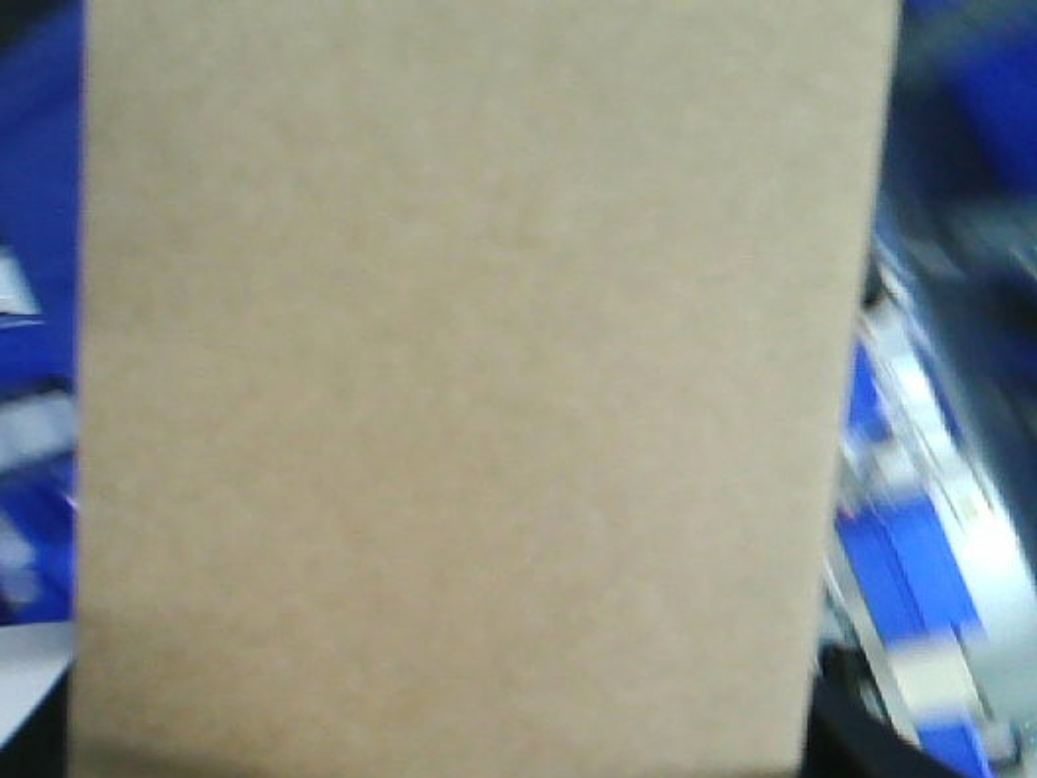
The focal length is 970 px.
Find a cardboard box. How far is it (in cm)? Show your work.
Pixel: (468, 454)
Edges: (82, 461), (834, 480)
Apparent span = sqrt((834 - 82)**2 + (480 - 461)**2) = 752 px
Actual span ~ 6.6 cm
Distance from the camera = focal length * actual span / apparent span = 970 * 6.6 / 752 = 8.5 cm
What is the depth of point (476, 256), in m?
0.08
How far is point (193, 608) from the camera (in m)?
0.09
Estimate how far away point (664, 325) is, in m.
0.08
